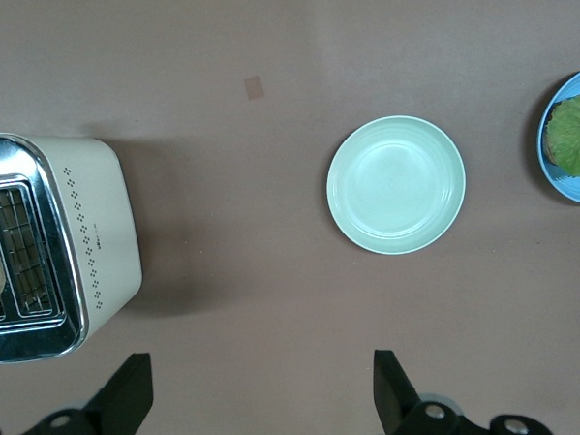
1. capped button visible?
No.
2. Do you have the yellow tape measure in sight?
No.
